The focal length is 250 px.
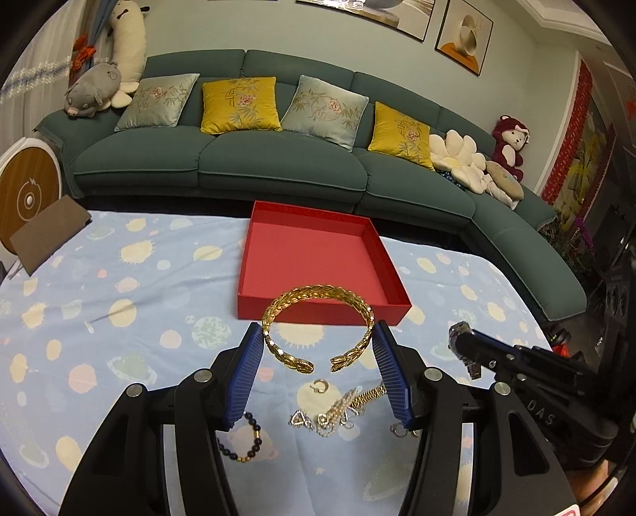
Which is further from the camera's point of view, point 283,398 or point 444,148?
point 444,148

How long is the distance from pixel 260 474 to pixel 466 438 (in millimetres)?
266

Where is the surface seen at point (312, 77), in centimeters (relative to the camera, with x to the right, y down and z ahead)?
(-4.1, -111.5, 113.6)

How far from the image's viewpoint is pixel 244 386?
0.085 meters

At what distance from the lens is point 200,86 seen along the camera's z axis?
1.003 m

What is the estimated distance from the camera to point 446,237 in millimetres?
1485

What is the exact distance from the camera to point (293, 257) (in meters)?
0.431

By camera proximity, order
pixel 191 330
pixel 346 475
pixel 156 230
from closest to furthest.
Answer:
1. pixel 346 475
2. pixel 191 330
3. pixel 156 230

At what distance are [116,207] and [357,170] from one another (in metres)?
1.288

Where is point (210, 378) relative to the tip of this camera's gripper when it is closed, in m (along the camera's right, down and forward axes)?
(-0.037, 0.003, -0.058)

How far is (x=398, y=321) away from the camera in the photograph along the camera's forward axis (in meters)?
0.357

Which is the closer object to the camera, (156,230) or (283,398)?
(283,398)

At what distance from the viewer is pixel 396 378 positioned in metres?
0.082

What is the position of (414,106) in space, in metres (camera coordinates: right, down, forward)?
(0.660, -1.119, 1.359)

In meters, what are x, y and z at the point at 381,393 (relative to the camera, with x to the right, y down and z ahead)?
(0.077, 0.158, 0.271)

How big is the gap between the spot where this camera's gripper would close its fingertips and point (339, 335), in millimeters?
208

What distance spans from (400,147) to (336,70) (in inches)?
26.56

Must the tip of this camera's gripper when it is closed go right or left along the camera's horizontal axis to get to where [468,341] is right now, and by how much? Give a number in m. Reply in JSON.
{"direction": "right", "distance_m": 0.106}

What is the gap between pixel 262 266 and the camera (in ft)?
1.289

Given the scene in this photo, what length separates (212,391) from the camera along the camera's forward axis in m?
0.070

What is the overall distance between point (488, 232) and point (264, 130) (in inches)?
49.76

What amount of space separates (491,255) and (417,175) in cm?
55.7

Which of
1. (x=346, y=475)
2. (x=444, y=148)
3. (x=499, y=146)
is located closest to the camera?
(x=346, y=475)

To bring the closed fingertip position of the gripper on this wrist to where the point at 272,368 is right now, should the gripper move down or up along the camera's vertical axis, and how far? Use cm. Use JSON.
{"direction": "down", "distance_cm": 8.4}

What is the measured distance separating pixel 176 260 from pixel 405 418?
0.392 m

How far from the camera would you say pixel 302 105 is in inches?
44.41

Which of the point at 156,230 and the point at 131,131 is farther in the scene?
the point at 131,131
